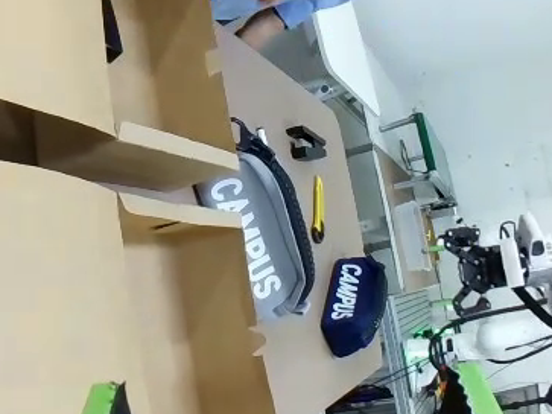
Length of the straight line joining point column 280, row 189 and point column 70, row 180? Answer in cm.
About 39.3 cm, straight-line.
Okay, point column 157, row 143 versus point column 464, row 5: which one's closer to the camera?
The nearer one is point column 157, row 143.
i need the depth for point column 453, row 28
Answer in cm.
314.7 cm, roughly.
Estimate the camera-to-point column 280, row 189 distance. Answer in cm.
Looks like 67.7 cm.
